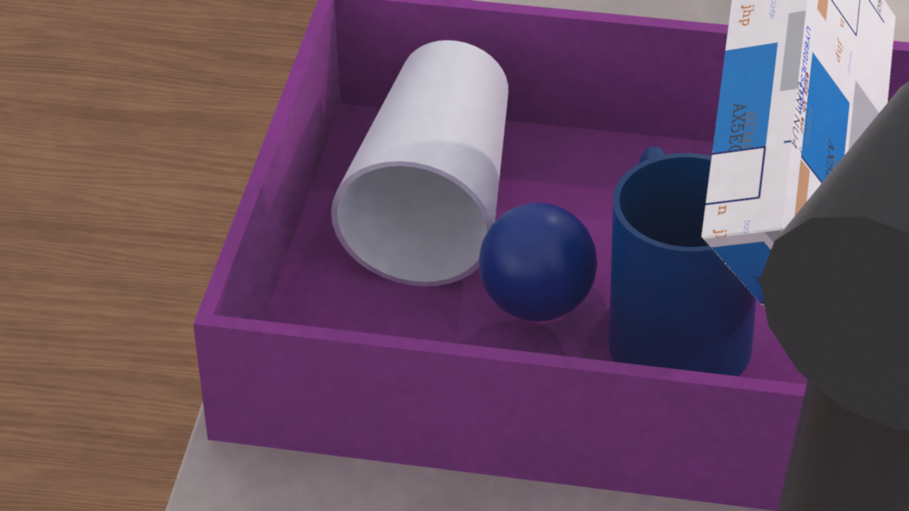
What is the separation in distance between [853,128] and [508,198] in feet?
0.705

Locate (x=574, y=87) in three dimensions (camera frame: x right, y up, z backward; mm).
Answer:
(63, 88, -1319)

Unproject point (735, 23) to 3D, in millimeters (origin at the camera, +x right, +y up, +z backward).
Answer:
(126, 104, -1131)

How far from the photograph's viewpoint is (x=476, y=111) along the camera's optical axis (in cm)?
124.4

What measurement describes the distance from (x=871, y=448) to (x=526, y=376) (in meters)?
0.362

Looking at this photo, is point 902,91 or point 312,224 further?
point 312,224

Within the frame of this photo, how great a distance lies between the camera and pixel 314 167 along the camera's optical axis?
130.9cm

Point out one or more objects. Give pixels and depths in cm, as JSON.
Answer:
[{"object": "box", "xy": [789, 115], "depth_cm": 109.1}, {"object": "ball", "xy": [537, 262], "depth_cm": 117.4}]

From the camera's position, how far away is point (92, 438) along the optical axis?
2.473 m

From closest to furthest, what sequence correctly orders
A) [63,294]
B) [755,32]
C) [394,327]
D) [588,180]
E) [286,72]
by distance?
1. [755,32]
2. [394,327]
3. [588,180]
4. [63,294]
5. [286,72]

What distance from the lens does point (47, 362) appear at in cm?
255.4

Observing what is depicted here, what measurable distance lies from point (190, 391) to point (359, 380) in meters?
1.409

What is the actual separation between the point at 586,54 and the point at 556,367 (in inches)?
10.03

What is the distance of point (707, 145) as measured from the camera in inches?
52.11

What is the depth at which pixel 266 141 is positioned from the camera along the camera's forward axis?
1.221m

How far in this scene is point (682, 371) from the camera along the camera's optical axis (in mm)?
1097

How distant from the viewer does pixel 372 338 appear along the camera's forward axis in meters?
1.117

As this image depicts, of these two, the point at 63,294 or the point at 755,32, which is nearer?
the point at 755,32
